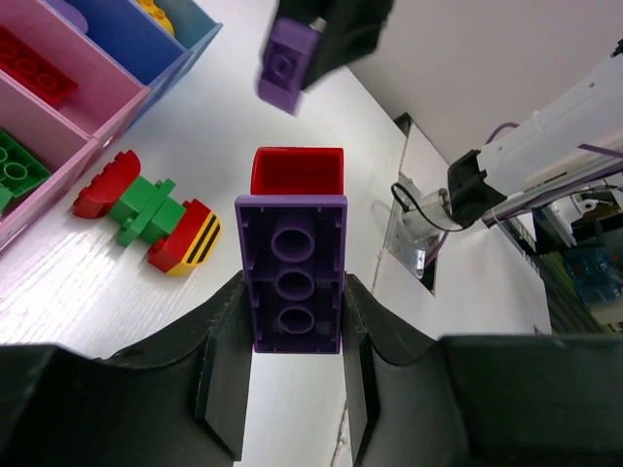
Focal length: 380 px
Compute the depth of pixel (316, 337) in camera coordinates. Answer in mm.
About 138 millimetres.

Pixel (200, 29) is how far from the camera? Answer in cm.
About 40.8 centimetres.

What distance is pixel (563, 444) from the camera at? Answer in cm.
About 2.9 centimetres.

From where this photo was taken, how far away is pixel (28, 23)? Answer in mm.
About 287 millimetres.

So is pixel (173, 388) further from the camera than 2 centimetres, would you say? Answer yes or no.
Yes.

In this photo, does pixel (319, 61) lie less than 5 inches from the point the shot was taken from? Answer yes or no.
No.

